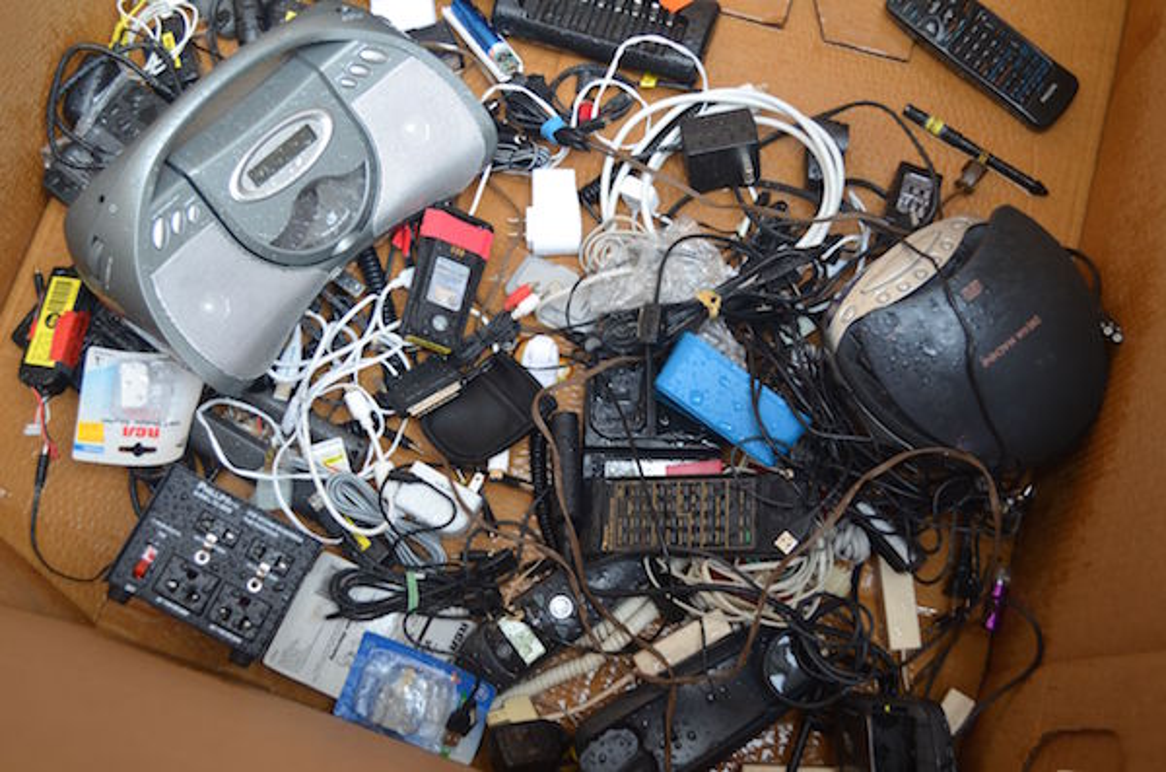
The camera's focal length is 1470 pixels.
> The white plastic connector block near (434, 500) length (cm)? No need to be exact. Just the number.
7
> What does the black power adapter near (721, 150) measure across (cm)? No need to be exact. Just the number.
6
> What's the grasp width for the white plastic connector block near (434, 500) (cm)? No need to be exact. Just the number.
4
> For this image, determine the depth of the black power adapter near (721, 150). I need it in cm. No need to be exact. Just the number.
121
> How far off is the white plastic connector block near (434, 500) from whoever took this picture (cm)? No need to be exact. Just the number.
118
